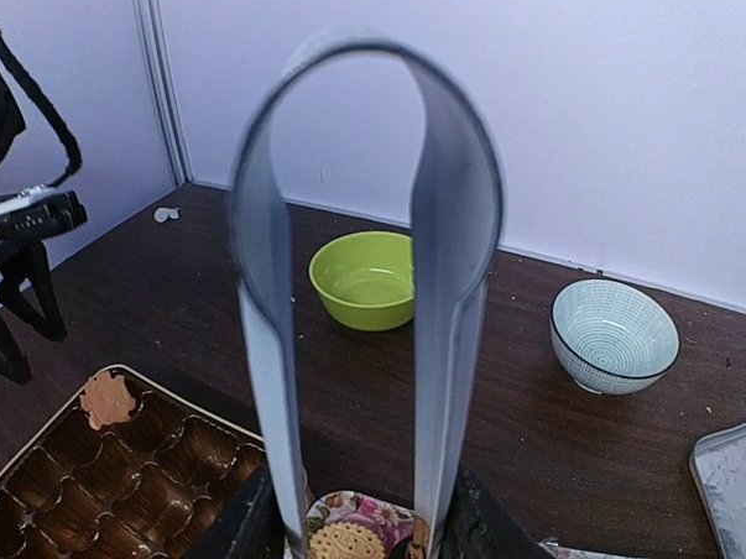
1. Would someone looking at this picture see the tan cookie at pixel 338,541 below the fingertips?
Yes.
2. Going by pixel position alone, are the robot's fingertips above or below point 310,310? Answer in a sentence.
The robot's fingertips appear below point 310,310 in the camera image.
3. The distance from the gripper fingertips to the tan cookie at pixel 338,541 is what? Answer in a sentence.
The distance from the fingertips to the tan cookie at pixel 338,541 is 0.154 m.
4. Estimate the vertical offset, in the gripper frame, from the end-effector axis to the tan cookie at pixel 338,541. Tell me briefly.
Move 0.142 m down.
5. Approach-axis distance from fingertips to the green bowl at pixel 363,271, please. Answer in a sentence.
In the gripper's forward direction, the gap from the tips to the green bowl at pixel 363,271 measures 0.317 m.
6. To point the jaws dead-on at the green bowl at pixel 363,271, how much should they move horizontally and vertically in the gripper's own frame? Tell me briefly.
It's 0.004 m to the right and 0.092 m down.
